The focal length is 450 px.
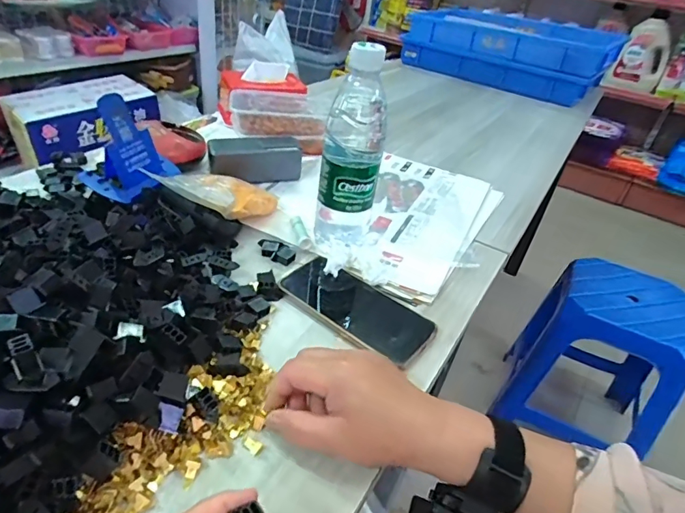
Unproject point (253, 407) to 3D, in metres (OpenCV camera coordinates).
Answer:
(-0.071, 0.120, 0.357)

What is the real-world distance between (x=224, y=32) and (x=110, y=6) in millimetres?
499

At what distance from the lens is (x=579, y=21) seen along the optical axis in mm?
2375

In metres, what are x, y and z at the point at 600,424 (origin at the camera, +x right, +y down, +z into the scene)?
(0.747, 0.488, 1.362)

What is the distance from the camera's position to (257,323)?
43.2cm

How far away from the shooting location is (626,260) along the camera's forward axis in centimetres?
218.8

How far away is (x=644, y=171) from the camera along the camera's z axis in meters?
2.267

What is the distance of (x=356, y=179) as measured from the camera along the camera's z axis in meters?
0.473

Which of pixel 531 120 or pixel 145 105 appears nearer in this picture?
pixel 531 120

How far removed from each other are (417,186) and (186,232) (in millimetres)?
370

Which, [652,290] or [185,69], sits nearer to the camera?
[652,290]

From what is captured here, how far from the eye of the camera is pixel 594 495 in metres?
0.302

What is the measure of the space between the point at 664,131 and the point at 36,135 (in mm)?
2563

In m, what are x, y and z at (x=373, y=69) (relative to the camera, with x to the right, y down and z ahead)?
(0.028, -0.176, 0.428)

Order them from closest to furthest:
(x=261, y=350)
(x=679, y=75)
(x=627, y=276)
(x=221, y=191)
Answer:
(x=261, y=350), (x=221, y=191), (x=627, y=276), (x=679, y=75)

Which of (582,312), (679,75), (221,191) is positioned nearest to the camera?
(221,191)

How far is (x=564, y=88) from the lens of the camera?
119.7 centimetres

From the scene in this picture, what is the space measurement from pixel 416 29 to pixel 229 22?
1197mm

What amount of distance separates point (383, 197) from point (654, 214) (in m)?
2.184

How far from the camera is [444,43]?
51.39 inches

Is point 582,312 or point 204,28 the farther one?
point 204,28

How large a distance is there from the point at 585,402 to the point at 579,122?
31.81 inches

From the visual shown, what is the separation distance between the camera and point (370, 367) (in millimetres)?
330
